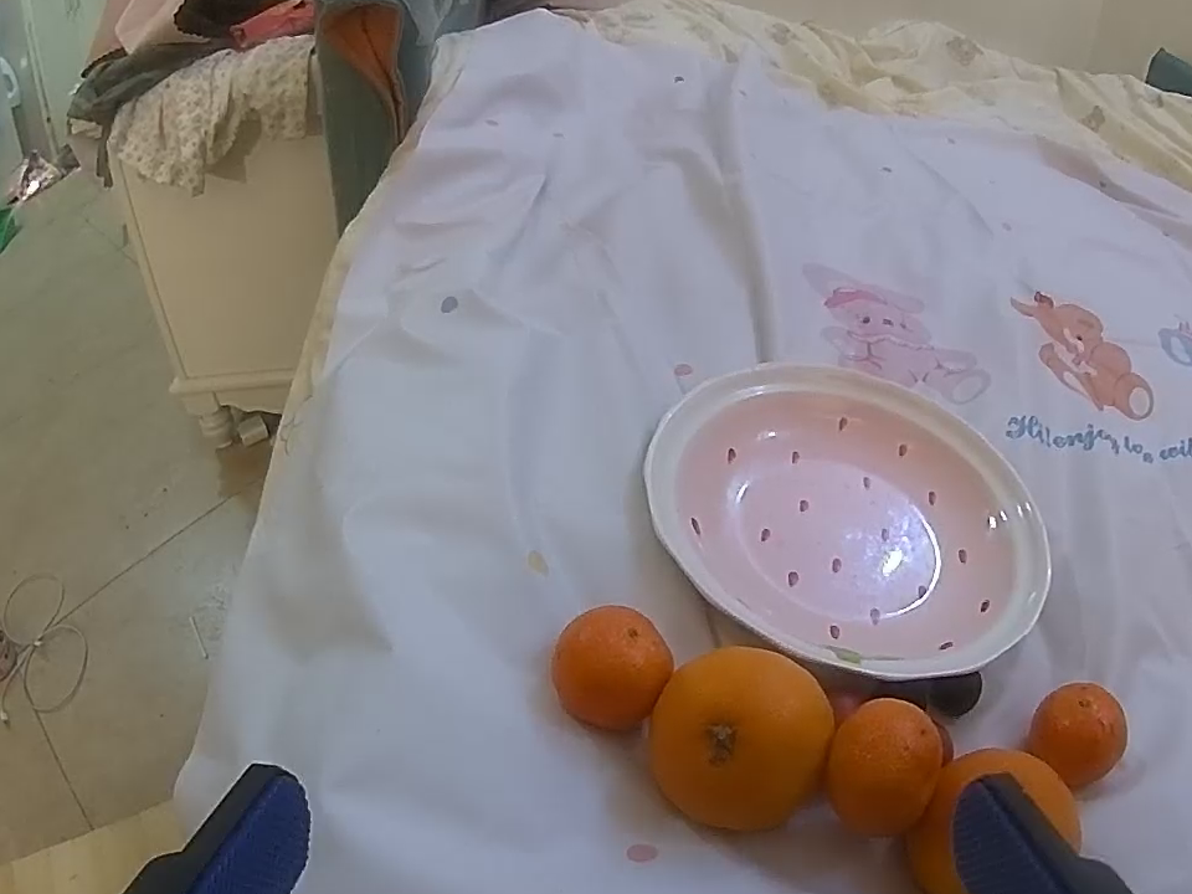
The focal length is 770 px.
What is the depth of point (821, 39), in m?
0.983
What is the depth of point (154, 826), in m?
0.542
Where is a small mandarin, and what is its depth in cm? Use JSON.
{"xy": [612, 668], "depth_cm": 26.0}
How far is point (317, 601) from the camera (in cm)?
30.1
